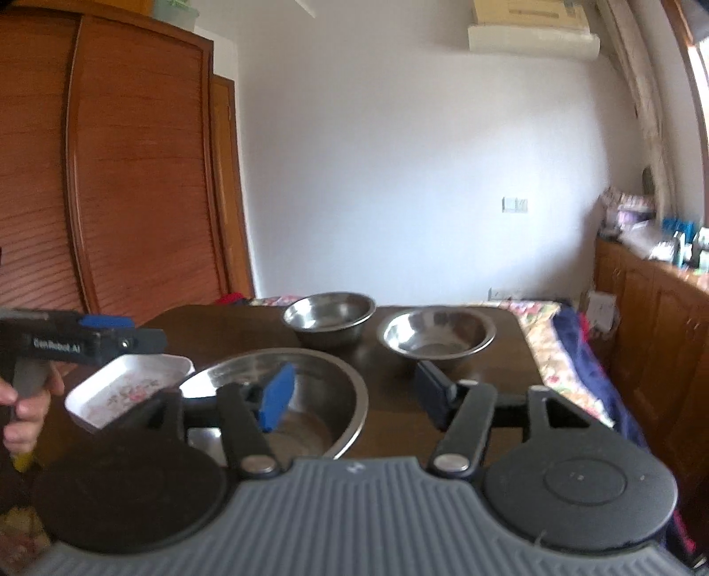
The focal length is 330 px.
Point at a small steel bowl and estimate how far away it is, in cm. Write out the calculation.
Location: (442, 335)
Opposite edges: (378, 337), (494, 337)
Apparent size = 494 - 378 = 116 px
Actual size ~ 11.7 cm
Distance = focal length * actual size / apparent size = 330 * 11.7 / 116 = 33.3 cm
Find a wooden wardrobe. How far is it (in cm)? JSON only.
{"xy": [111, 208], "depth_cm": 79.5}
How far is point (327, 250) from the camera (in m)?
2.211
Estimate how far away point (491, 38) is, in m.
1.333
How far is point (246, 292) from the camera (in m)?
2.291
